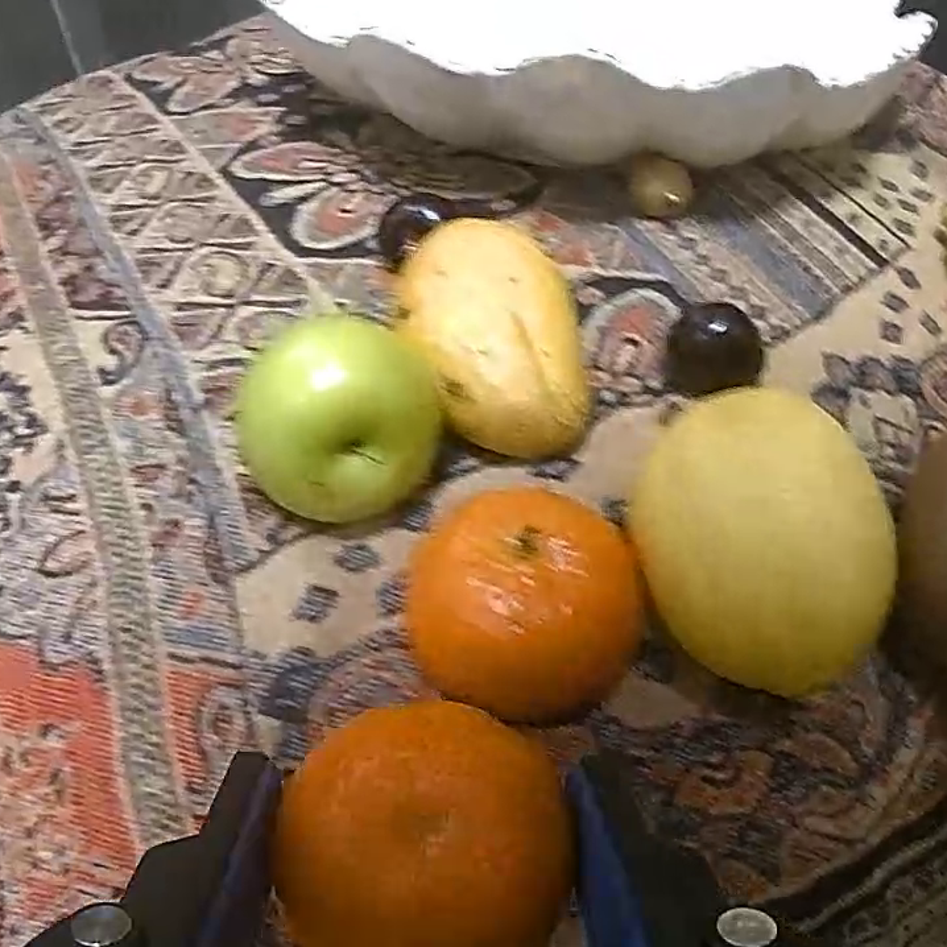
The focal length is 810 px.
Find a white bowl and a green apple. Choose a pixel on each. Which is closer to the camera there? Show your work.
White bowl: at (596, 27), depth ≈ 33.2 cm
Green apple: at (339, 401), depth ≈ 17.1 cm
Depths: 17.1 < 33.2
Answer: green apple
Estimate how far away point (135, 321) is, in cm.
24.7
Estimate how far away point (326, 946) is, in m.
0.10
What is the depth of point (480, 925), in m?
0.10
